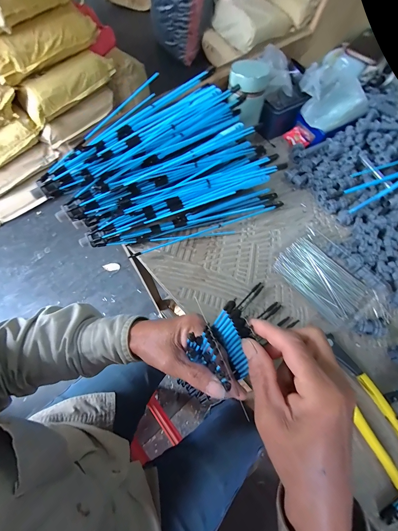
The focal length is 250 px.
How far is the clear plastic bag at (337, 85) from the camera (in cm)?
44.1
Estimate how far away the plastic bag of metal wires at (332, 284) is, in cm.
36.4
